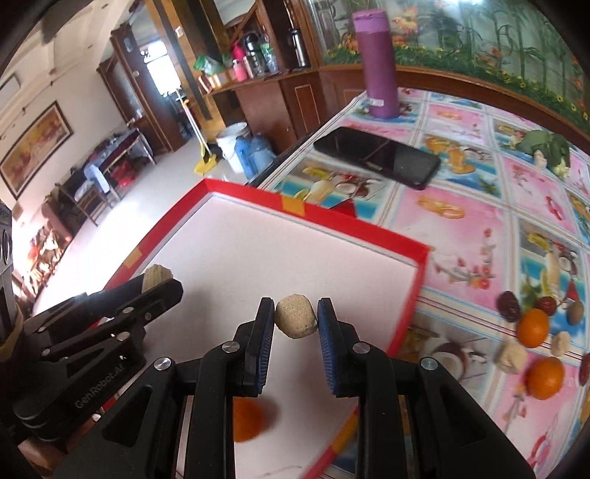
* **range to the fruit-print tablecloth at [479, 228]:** 0.167 m
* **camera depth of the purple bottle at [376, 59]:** 0.265 m
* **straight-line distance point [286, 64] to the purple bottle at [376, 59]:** 1.208 m
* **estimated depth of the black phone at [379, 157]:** 0.251 m
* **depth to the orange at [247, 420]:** 0.102 m
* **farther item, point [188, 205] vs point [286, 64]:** point [286, 64]
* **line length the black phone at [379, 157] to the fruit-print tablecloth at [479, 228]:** 0.147 m
